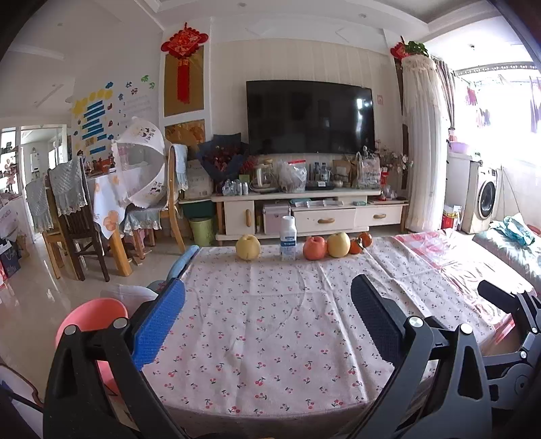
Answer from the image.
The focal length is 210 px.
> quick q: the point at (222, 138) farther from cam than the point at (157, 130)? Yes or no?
yes
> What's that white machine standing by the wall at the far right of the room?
It looks like a front-loading washing machine.
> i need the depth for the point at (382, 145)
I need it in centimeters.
Depth: 179 centimeters.
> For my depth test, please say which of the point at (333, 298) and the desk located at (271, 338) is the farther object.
The point at (333, 298) is more distant.
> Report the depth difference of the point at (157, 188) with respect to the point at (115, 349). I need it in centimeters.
Around 133 centimeters deeper.
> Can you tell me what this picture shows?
It shows a bright, lived-in room seen from behind blue and black gripper fingers, with a speckled light-coloured surface in front, a large dark TV above a long cabinet at the back, and a table with chairs to the left.
